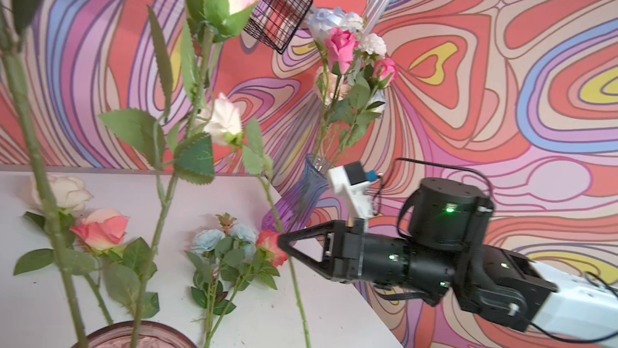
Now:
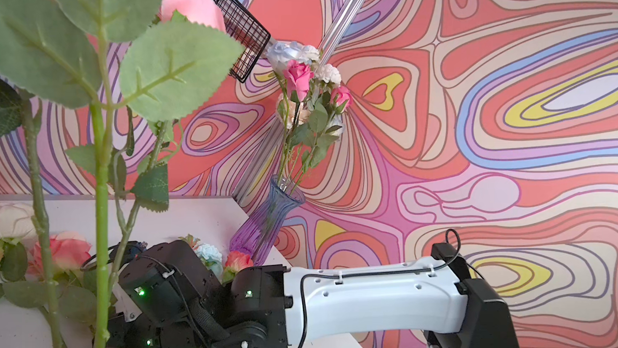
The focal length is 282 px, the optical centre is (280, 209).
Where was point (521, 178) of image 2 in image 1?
[595, 163]
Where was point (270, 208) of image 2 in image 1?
[303, 189]
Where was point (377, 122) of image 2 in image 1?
[424, 98]
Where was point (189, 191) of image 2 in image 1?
[223, 169]
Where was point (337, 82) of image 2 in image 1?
[382, 54]
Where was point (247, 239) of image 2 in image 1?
[279, 219]
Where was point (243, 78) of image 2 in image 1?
[281, 50]
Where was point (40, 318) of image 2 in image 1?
[85, 285]
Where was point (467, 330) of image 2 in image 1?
moved
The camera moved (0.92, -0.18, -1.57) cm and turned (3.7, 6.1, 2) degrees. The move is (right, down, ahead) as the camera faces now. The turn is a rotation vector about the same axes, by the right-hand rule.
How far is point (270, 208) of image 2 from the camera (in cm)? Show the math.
In image 1: (303, 189)
Lens distortion: small
With the camera's turn undone = (303, 189) rotated by (-3.7, -6.1, -2) degrees = (273, 207)
Disparity in x = 273 - 270 = 3 px, too small to triangulate
Depth ~ 68.3 cm
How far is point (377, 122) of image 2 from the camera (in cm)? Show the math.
In image 1: (424, 98)
Lens distortion: small, but non-square pixels can throw off triangulation
Depth ~ 79.0 cm
